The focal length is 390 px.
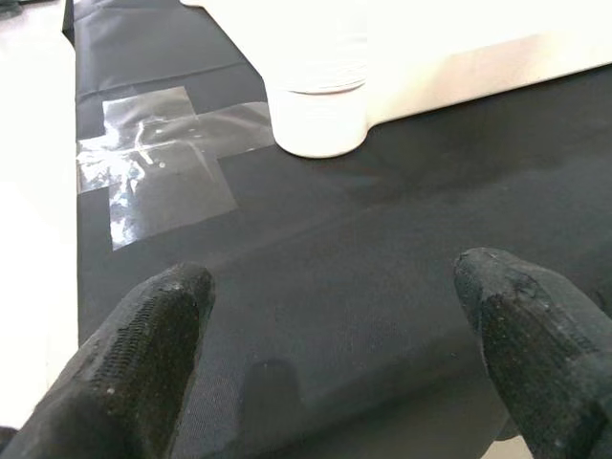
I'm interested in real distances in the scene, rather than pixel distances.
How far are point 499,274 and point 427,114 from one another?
22.1 centimetres

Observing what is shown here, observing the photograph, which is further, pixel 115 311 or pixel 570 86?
pixel 570 86

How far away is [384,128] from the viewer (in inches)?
10.40

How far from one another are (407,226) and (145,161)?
6.52 inches

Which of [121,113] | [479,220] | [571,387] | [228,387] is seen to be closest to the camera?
[571,387]

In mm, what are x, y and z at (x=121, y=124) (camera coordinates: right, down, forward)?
(-134, -76, 276)

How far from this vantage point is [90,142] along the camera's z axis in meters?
0.267

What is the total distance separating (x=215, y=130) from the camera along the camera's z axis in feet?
0.879

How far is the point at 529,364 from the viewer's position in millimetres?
70

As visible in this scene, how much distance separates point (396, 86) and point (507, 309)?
0.199 m

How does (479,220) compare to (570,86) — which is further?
(570,86)

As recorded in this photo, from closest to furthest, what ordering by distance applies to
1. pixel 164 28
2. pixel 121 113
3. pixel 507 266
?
pixel 507 266 < pixel 121 113 < pixel 164 28

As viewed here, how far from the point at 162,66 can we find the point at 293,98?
0.616ft

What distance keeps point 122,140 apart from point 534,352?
0.884 ft

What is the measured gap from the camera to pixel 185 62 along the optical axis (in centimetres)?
34.3

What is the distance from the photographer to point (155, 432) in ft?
0.215

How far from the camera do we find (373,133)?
0.260 m

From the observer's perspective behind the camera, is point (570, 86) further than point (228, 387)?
Yes

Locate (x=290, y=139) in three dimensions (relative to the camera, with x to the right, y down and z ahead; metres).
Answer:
(-0.011, -0.056, 0.236)

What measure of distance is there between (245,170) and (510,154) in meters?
0.168

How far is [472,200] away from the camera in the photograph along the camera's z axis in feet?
0.719

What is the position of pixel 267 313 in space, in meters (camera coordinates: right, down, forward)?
(-0.019, 0.037, 0.173)

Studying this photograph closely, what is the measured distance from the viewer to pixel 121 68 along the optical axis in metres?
0.337
